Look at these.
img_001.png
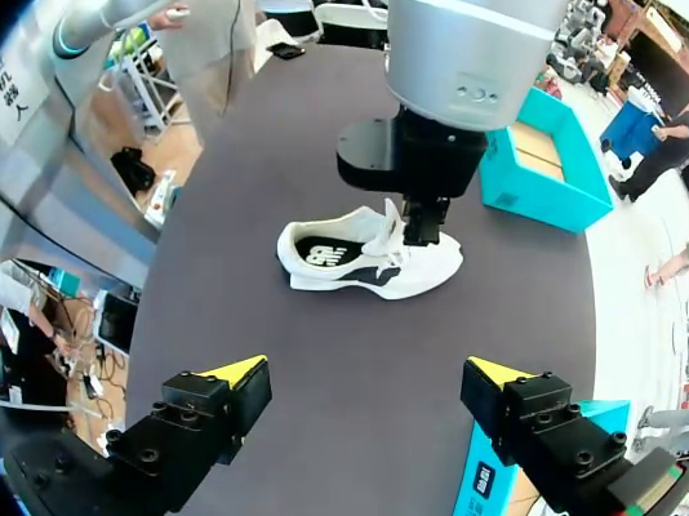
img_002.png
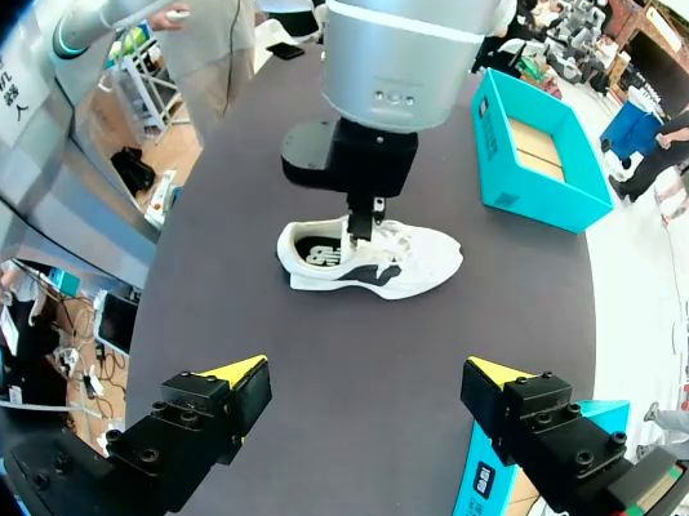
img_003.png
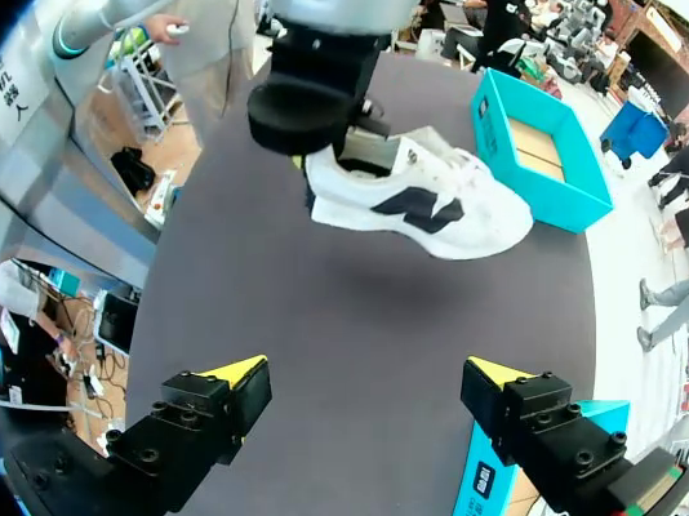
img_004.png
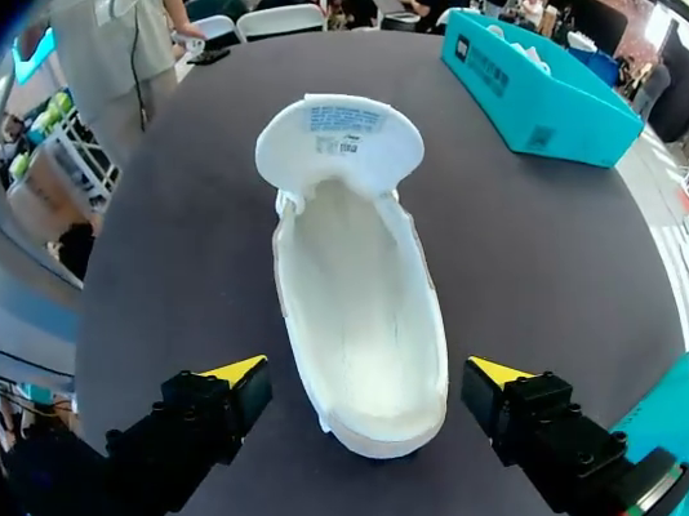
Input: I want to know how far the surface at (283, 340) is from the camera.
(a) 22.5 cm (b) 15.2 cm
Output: a
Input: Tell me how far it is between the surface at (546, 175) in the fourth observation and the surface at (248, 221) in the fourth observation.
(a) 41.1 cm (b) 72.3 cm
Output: a
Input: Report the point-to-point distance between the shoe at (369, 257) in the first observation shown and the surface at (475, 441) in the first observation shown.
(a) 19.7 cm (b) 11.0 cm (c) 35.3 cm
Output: c
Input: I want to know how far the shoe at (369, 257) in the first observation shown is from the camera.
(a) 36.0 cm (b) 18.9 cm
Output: a
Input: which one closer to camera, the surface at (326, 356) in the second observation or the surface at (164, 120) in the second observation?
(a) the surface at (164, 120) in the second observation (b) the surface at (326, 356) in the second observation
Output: b
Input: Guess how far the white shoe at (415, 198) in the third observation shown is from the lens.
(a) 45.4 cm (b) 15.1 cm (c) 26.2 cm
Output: c
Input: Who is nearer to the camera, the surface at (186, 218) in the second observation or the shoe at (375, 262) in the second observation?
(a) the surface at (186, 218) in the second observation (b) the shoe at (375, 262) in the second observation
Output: b
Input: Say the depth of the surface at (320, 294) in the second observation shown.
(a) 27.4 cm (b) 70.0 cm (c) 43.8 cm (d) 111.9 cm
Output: c
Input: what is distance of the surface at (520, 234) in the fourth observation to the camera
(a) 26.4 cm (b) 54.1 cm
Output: a
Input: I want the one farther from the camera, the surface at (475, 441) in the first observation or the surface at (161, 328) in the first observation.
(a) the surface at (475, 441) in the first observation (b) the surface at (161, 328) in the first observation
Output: b
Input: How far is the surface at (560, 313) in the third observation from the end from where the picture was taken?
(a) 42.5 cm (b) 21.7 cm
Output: a
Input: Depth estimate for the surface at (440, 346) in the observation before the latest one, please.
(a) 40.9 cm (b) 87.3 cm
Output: a
